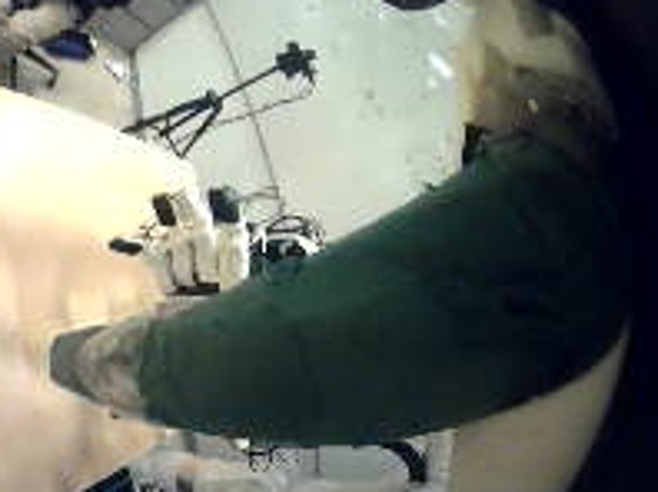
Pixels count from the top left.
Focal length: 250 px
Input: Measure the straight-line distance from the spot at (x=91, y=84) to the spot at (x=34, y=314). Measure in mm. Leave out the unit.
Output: 1763
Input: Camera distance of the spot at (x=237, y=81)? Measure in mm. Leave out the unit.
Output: 1266
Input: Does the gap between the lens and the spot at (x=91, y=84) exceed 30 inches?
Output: Yes.
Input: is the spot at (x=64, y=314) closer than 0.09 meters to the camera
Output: No.
